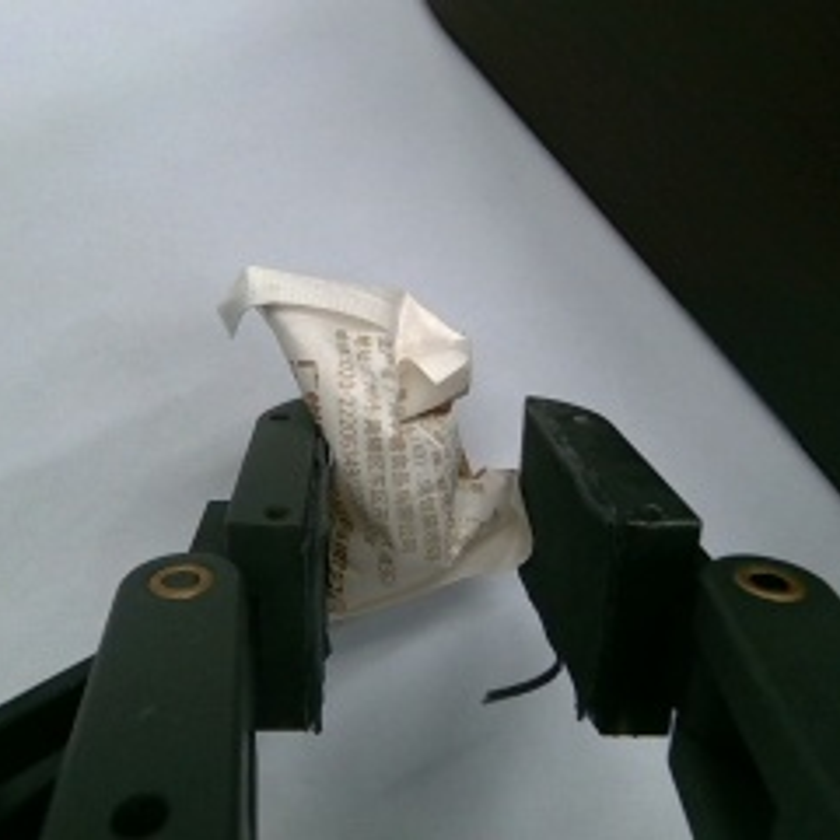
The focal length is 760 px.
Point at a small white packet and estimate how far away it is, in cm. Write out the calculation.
Location: (428, 516)
Endpoints: (327, 281), (439, 587)
Apparent span = sqrt((439 - 327)^2 + (587 - 281)^2) = 326 px
Real span: about 3.9 cm
Distance = focal length * real span / apparent span = 760 * 3.9 / 326 = 9.1 cm
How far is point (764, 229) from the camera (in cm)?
11.4
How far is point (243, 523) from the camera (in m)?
0.07
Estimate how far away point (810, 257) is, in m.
0.11
